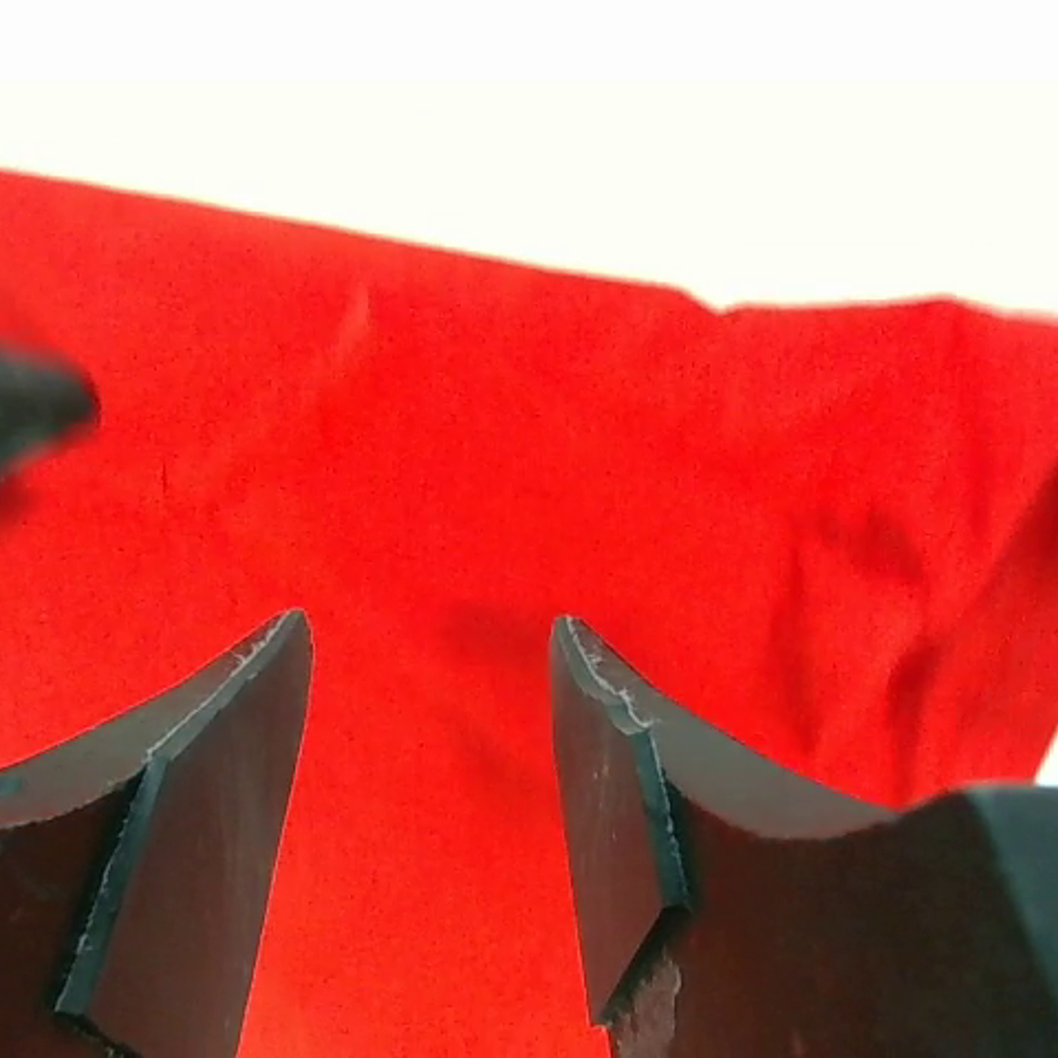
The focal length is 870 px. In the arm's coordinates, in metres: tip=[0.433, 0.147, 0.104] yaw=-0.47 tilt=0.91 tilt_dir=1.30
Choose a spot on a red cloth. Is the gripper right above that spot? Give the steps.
Red cloth: pixel (867, 530)
Going straight down, the gripper lands at: (514, 603)
Offset right in the picture: about 0.085 m
Offset up in the picture: about 0.020 m
Picture right, in the arm's axes = (cos(yaw), sin(yaw)) = (cos(-0.47), sin(-0.47)) = (0.892, -0.453)
Picture up, in the arm's axes = (-sin(yaw), cos(yaw)) = (0.453, 0.892)
Move = offset right * picture right + offset up * picture up = 0.085 * (0.892, -0.453) + 0.020 * (0.453, 0.892) = (0.085, -0.021) m
Goal = tip + move = (0.433, 0.147) + (0.085, -0.021) = (0.518, 0.126) m
Length of the move = sqrt(0.085^2 + (-0.021)^2) = 0.088 m
Lined up (within 0.02 m)? 0.088 >= 0.02, so no
